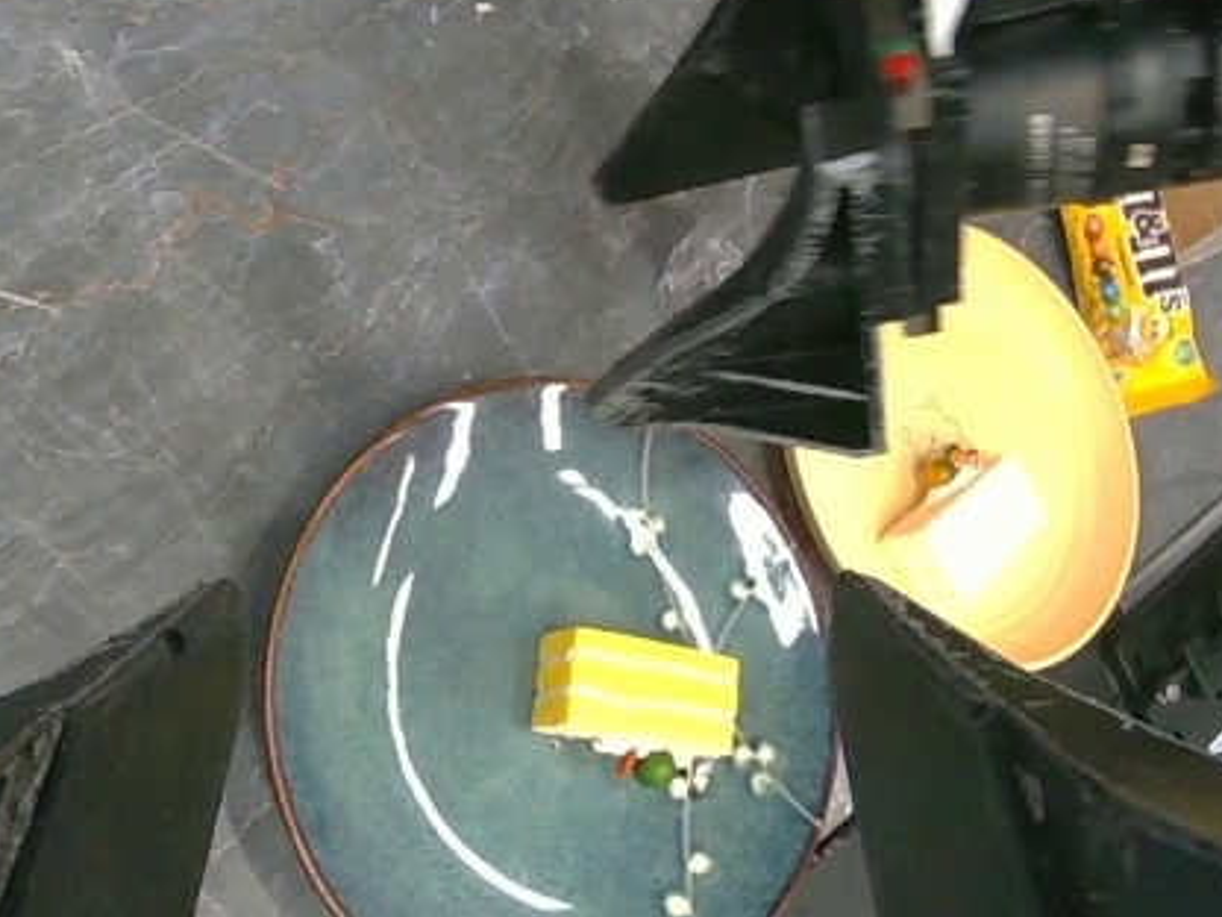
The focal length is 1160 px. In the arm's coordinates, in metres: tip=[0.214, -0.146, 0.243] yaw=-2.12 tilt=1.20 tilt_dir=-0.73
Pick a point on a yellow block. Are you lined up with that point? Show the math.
Yellow block: pixel (627, 692)
Spot straight below the gripper: (220, 716)
Offset right in the image ≈ 0.124 m
Offset up in the image ≈ 0.009 m
Image right, in the arm's axes = (cos(yaw), sin(yaw)) = (cos(-2.12), sin(-2.12)) = (-0.522, -0.853)
Image up, in the arm's axes = (-sin(yaw), cos(yaw)) = (0.853, -0.522)
Move = offset right · image right + offset up · image up = 0.124 · (-0.522, -0.853) + 0.009 · (0.853, -0.522) = (-0.057, -0.110) m
Goal = tip + move = (0.214, -0.146) + (-0.057, -0.110) = (0.157, -0.256) m
Distance to move = √((-0.057)² + (-0.110)²) = 0.124 m
Lined up (within 0.02 m)? 0.124 ≥ 0.02, so no
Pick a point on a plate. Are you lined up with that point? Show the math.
Plate: pixel (483, 853)
Spot straight below the gripper: (220, 716)
Offset right in the image ≈ 0.084 m
Offset up in the image ≈ -0.042 m
Image right, in the arm's axes = (cos(yaw), sin(yaw)) = (cos(-2.12), sin(-2.12)) = (-0.522, -0.853)
Image up, in the arm's axes = (-sin(yaw), cos(yaw)) = (0.853, -0.522)
Move = offset right · image right + offset up · image up = 0.084 · (-0.522, -0.853) + (-0.042) · (0.853, -0.522) = (-0.080, -0.050) m
Goal = tip + move = (0.214, -0.146) + (-0.080, -0.050) = (0.134, -0.196) m
Distance to move = √((-0.080)² + (-0.050)²) = 0.094 m
Lined up (within 0.02 m)? 0.094 ≥ 0.02, so no
